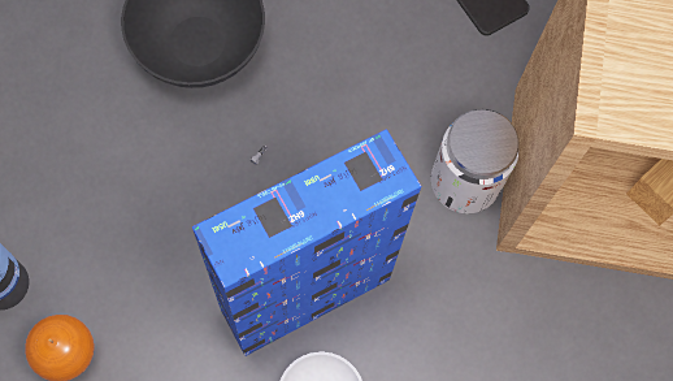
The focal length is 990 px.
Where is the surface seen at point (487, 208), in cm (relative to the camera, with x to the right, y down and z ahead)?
(17.2, 2.1, 113.2)

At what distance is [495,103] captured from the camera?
1.18 metres

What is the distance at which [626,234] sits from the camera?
1.11 m

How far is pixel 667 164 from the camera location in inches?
42.61

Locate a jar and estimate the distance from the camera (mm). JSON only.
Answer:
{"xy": [474, 160], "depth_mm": 1020}

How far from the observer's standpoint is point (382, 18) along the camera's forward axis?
47.56 inches

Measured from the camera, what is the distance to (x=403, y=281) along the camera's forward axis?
1.10 metres

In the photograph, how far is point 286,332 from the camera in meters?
1.06

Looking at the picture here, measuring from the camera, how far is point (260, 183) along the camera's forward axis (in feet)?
3.71

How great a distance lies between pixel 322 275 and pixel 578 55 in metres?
0.29

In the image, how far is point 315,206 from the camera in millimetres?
802

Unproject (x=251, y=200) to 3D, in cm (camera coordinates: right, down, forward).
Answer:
(-6.9, 0.8, 80.2)
